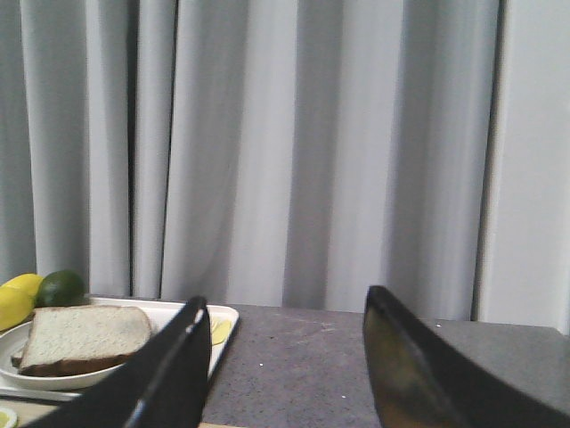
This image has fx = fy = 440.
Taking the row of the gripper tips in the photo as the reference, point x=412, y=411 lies below it.
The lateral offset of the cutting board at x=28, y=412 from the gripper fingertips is 10.1 inches to the left.
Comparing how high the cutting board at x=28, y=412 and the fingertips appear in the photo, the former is lower.
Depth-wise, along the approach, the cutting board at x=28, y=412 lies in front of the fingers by 9.4 inches.
